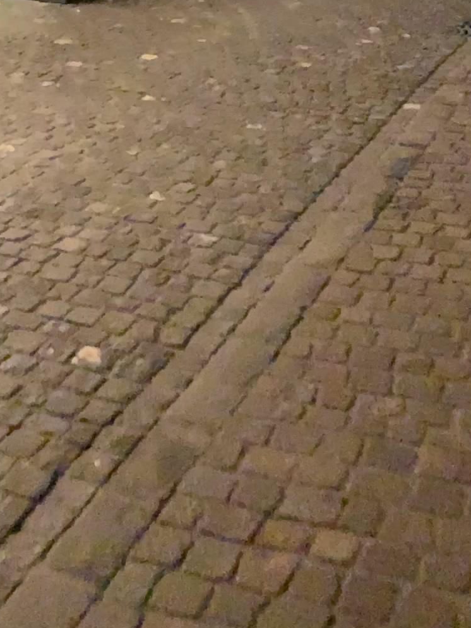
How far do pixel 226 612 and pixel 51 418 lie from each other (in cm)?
75

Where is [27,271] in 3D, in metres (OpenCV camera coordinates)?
(-0.64, -0.13, 3.08)

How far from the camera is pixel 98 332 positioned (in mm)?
2760

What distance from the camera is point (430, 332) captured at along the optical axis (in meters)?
2.75

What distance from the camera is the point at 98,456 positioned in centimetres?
227

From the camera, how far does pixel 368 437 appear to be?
231cm

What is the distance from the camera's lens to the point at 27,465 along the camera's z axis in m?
2.23

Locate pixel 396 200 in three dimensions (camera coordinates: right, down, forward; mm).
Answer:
(582, -410, 3638)

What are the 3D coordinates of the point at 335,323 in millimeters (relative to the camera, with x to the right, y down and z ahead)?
(275, 25, 2810)

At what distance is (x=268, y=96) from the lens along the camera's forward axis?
4.83 meters

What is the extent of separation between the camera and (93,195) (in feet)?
11.9

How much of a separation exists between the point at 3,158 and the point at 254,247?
1.26 metres

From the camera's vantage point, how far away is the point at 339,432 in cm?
233

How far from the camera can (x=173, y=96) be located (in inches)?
188
